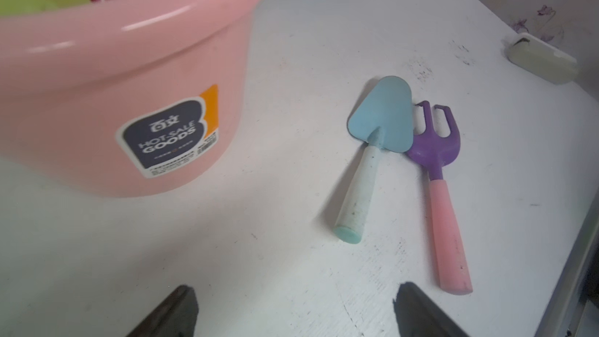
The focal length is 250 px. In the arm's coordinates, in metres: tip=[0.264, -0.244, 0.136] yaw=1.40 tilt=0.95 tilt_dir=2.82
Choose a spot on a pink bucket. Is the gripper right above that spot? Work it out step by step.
Pink bucket: at (48, 83)
Where the gripper would land: (267, 290)
Gap right in the image ≈ -0.073 m
Gap up in the image ≈ 0.045 m
Image right, in the arm's axes = (cos(yaw), sin(yaw)) = (cos(1.40), sin(1.40)) = (0.170, 0.985)
Image up, in the arm's axes = (-sin(yaw), cos(yaw)) = (-0.985, 0.170)
Move = gap right · image right + gap up · image up = -0.073 · (0.170, 0.985) + 0.045 · (-0.985, 0.170) = (-0.057, -0.064) m
New position = tip + move = (0.264, -0.244) + (-0.057, -0.064) = (0.207, -0.308) m
Length of the move = √((-0.057)² + (-0.064)²) = 0.086 m
Lined up (within 0.02 m)? 0.086 ≥ 0.02, so no
